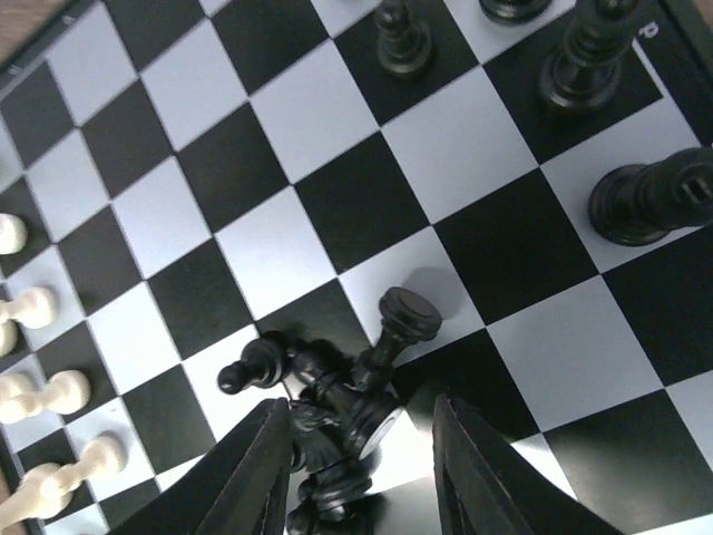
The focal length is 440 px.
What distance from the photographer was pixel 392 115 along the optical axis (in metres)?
0.123

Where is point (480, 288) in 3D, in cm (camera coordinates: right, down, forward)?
(3.4, 0.6, 11.8)

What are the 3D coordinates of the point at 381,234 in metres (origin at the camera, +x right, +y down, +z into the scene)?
(0.008, -0.009, 0.126)

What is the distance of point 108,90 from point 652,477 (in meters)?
0.205

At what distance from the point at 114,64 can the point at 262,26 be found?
5.9 cm

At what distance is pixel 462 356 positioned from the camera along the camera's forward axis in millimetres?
121

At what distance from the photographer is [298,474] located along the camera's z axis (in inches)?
5.39

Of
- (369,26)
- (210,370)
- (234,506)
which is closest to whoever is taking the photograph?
(234,506)

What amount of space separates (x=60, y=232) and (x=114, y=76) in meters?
0.061

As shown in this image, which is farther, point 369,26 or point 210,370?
point 210,370

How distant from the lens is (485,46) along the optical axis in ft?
0.378

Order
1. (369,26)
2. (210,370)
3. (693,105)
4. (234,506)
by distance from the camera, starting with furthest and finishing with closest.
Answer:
(210,370), (369,26), (693,105), (234,506)

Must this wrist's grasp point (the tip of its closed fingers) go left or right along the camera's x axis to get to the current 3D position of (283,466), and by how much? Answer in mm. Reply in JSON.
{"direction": "left", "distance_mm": 17}

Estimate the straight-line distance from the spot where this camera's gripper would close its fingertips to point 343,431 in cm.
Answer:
2.5

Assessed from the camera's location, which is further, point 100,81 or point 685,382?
point 100,81

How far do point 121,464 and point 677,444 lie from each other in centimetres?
17.4

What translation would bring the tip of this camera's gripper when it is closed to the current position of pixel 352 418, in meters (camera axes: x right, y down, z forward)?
(-0.002, 0.006, 0.021)

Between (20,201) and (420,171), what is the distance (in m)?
0.157

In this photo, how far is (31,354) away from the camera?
170mm

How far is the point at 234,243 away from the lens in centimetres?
14.1

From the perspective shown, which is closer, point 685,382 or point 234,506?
point 234,506

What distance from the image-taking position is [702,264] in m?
0.103

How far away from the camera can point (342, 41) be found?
12.7 cm

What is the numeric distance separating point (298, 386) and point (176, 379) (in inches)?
1.81

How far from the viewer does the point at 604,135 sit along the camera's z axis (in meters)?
0.108

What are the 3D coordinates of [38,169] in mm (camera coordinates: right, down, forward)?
(-122, -38, 166)

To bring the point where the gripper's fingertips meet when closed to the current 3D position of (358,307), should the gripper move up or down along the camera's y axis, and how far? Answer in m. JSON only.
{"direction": "up", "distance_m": 0.023}
